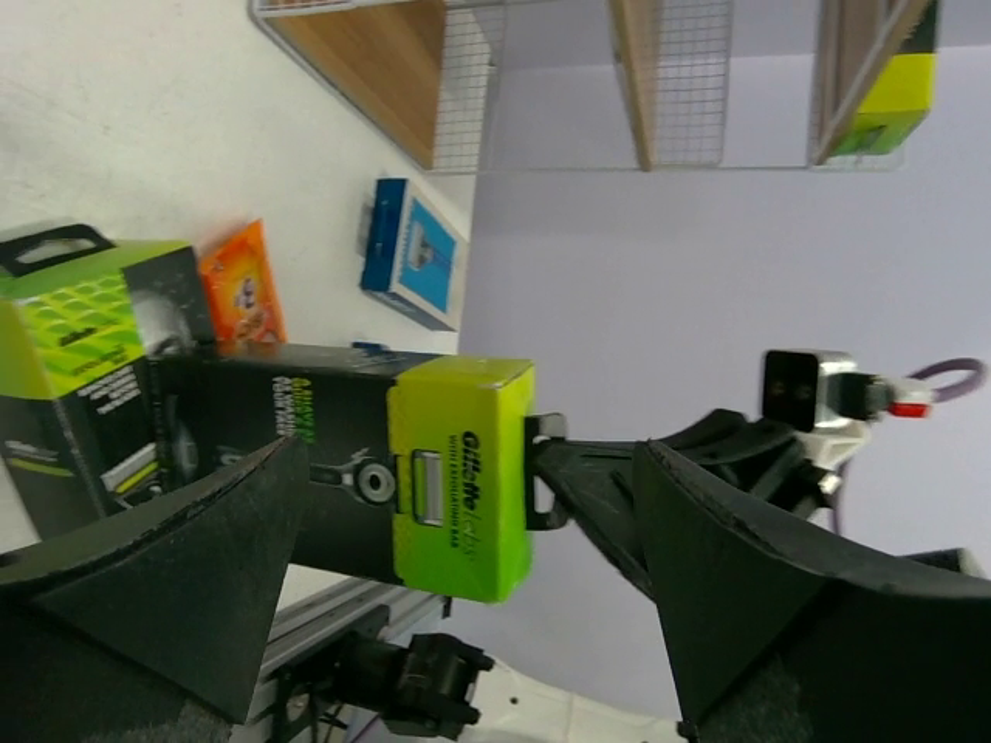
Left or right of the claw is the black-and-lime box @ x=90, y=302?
The black-and-lime box @ x=90, y=302? left.
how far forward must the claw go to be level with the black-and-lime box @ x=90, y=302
Around 4.2 inches to go.
